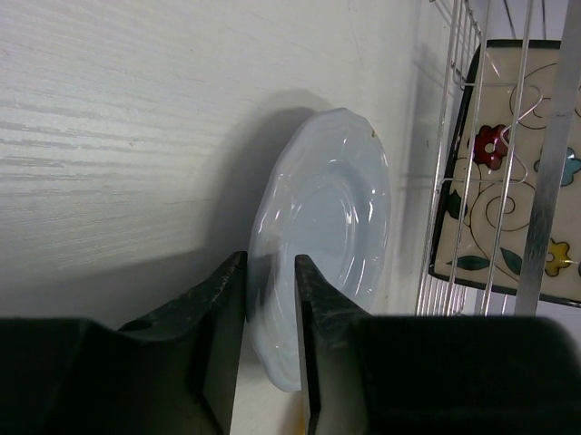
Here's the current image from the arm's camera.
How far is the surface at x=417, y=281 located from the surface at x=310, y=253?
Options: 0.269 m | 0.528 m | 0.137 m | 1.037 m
0.269 m
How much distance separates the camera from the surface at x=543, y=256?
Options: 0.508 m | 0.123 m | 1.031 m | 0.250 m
0.250 m
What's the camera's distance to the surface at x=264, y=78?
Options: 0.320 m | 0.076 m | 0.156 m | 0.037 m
0.156 m
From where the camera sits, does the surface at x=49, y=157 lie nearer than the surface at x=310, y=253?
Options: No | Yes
Yes
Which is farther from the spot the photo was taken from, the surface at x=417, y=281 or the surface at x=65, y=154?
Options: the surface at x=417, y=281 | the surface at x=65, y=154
the surface at x=417, y=281
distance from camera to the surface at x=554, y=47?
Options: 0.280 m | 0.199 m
0.280 m
